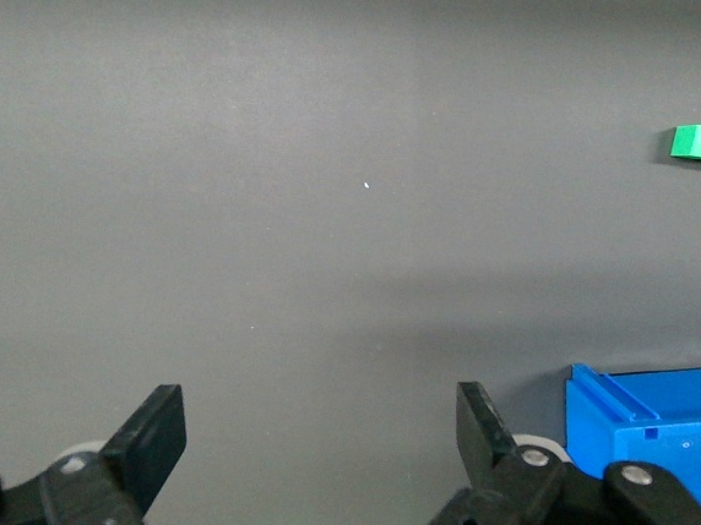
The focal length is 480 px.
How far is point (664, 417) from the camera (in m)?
0.49
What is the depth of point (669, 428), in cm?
45.9
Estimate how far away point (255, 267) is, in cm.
58.2
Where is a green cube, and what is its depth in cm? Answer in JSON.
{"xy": [697, 142], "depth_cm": 52.9}
